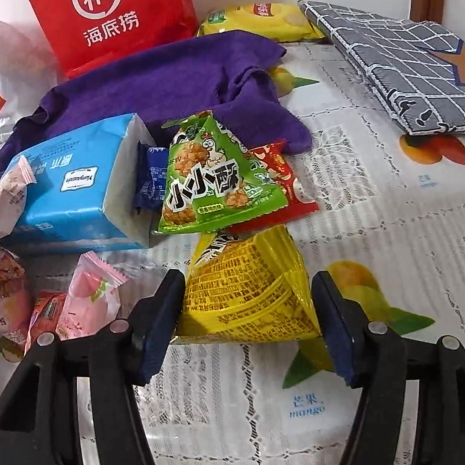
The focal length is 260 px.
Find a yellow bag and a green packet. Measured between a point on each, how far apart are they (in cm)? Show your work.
Yellow bag: pixel (246, 289), depth ~ 8.0 cm
Green packet: pixel (218, 186), depth ~ 13.2 cm
Offset across the image ~ 3.9 cm
Depth offset = 13.2 - 8.0 = 5.2 cm
Total distance = sqrt(offset across the image**2 + depth offset**2) = sqrt(3.9**2 + 5.2**2) = 6.5 cm
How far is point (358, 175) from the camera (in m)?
0.179
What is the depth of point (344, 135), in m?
0.203
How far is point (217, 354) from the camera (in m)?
0.125
